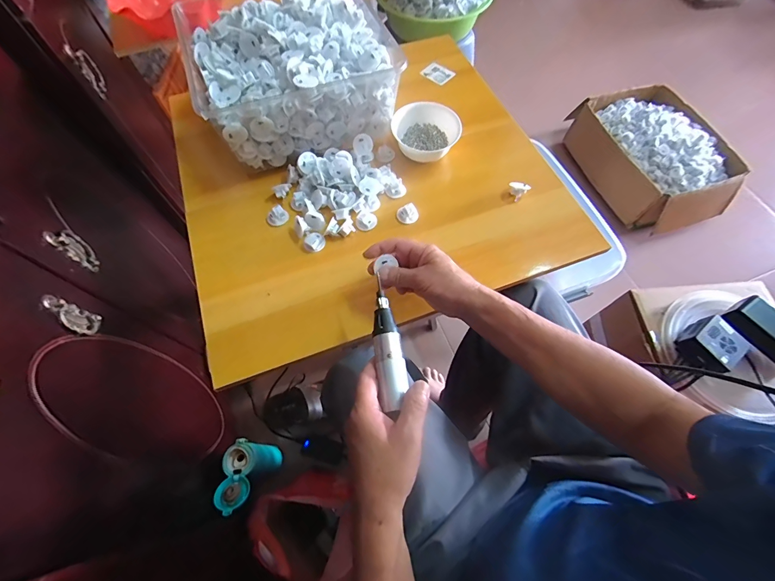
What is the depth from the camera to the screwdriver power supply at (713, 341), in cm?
62.3
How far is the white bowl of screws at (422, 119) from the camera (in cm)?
62.8
